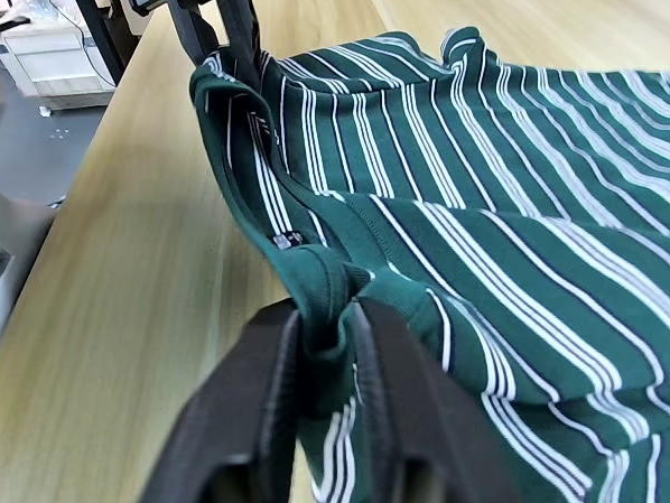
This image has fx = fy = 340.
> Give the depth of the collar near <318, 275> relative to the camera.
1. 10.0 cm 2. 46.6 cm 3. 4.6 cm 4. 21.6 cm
1
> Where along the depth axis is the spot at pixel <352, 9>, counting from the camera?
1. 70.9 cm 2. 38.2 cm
2
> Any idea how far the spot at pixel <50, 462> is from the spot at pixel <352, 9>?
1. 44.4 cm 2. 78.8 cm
1
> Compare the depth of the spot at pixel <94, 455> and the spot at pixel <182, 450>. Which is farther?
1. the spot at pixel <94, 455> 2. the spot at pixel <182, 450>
1
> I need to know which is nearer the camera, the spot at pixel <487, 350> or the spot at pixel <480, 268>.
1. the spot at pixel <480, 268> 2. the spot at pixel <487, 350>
2
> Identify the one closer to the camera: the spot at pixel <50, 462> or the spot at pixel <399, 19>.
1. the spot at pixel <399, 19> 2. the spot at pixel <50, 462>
2
